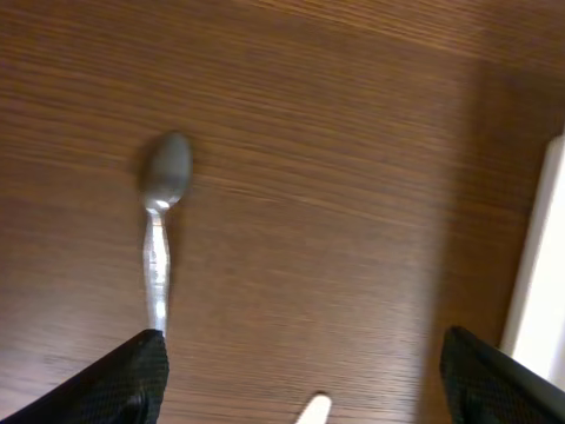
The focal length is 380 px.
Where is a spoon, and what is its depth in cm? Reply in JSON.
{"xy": [168, 170], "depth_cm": 21.0}
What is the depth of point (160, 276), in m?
0.232
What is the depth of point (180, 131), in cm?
21.7
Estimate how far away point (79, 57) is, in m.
0.205
